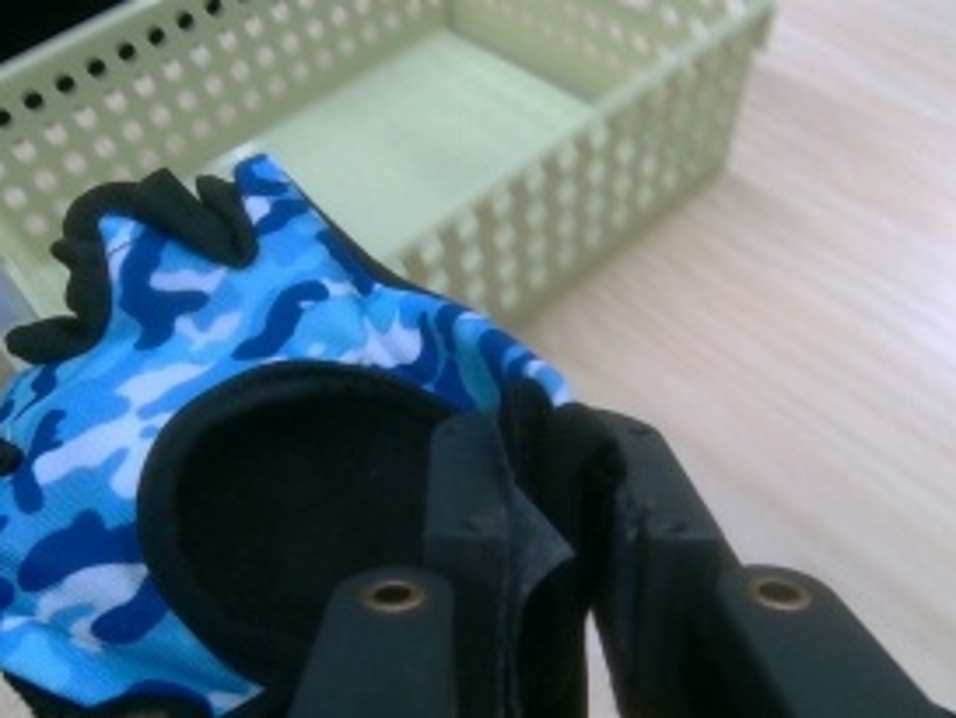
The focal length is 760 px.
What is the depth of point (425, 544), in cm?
7.1
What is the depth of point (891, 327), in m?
0.286
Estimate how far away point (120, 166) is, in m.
0.363
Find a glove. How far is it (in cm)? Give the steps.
Pixel: (243, 337)
Edges: (12, 675), (359, 252)
Size in the image = √((359 - 12)² + (675 - 252)²) = 547 px
Physical size ≈ 7.0 cm
Depth = focal length × physical size / size in the image = 760 × 7.0 / 547 = 9.7 cm
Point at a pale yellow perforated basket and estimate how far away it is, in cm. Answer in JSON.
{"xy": [492, 131], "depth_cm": 37.7}
